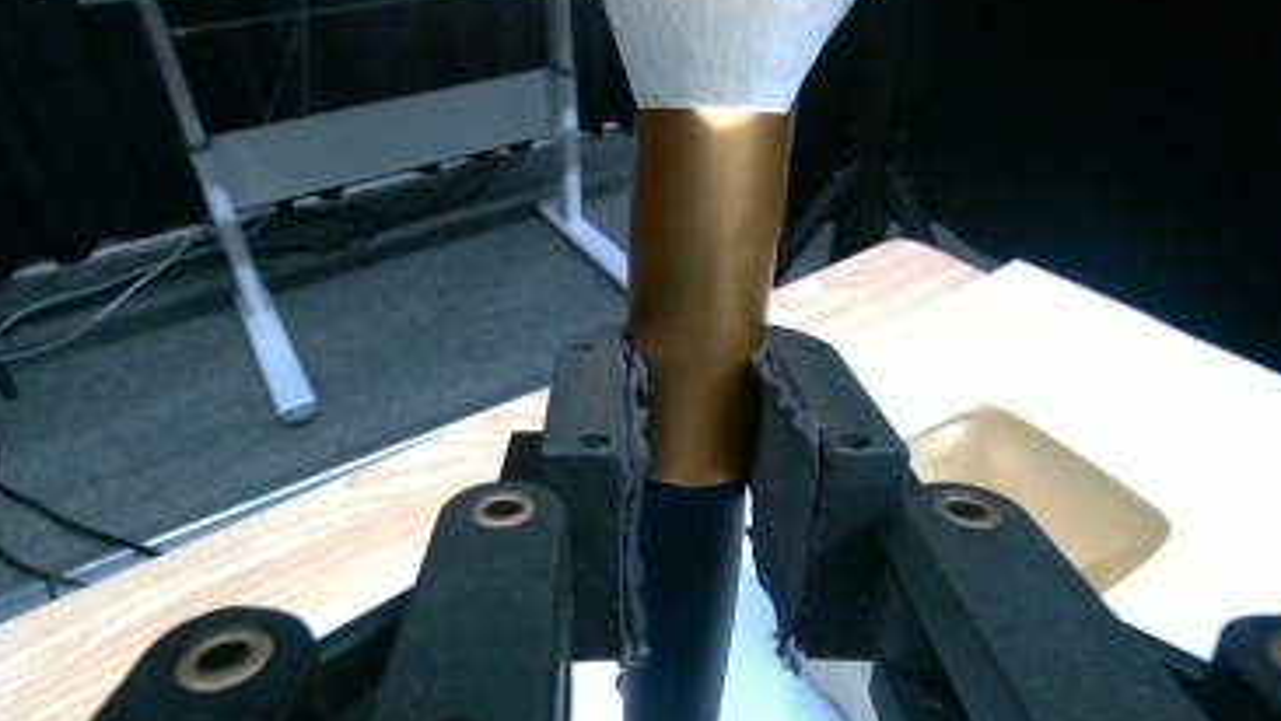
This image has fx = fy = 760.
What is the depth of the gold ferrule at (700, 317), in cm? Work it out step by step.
True size ≈ 4.6 cm
Endpoints: (689, 485), (714, 114)
Size in the image = √((714 − 689)² + (485 − 114)²) = 372 px
Depth = focal length × true size ÷ size in the image = 760 × 4.6 ÷ 372 = 9.4 cm
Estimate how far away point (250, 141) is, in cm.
145.6
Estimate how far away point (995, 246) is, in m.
1.403
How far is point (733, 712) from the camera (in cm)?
29.7
